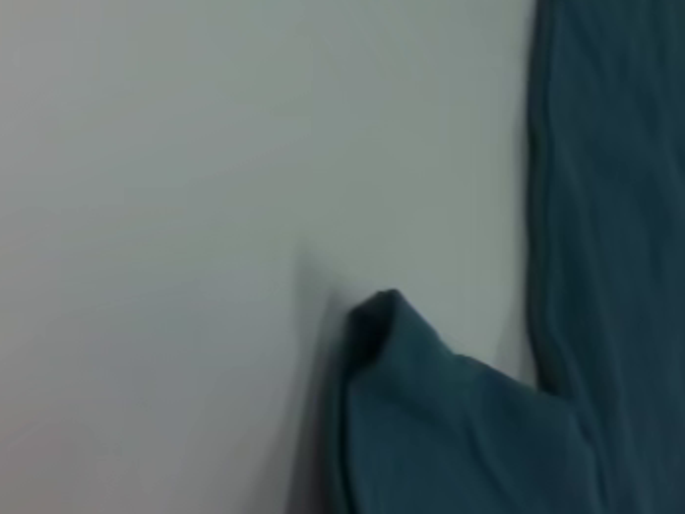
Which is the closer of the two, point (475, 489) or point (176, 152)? Point (176, 152)
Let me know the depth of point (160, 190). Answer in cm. 21.7 cm
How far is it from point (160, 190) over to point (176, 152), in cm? 1.1 cm
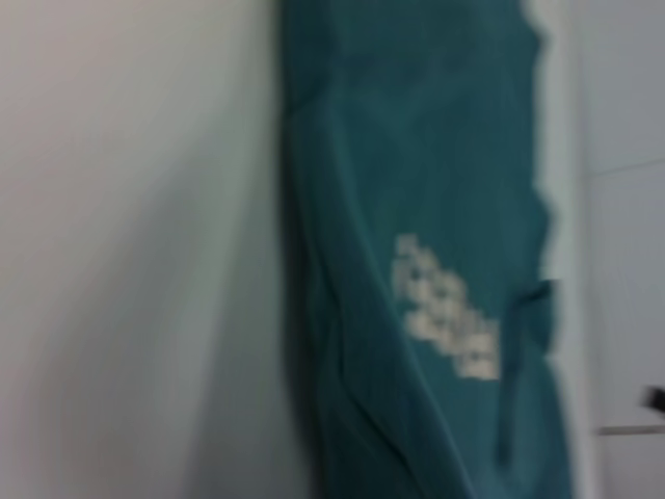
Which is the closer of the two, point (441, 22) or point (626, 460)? Point (441, 22)
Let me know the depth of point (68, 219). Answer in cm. 17.1 cm
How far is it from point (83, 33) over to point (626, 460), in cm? 81.7 cm
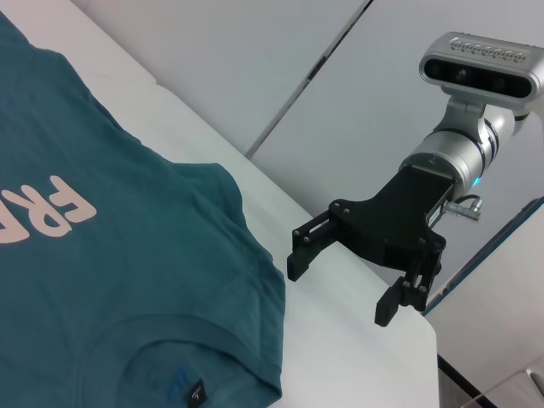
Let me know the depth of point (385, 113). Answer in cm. 76.4 cm
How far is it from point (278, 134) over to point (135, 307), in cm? 50.2 cm
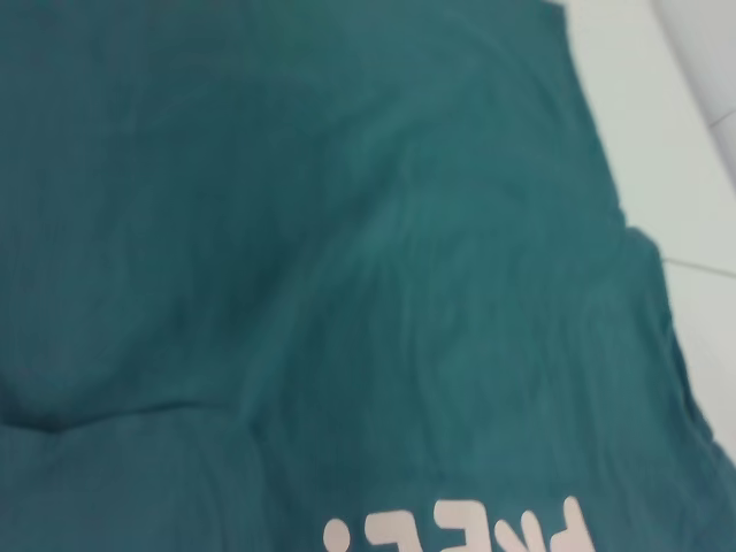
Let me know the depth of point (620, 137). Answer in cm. 62.3 cm
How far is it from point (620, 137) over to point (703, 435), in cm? 28.0 cm
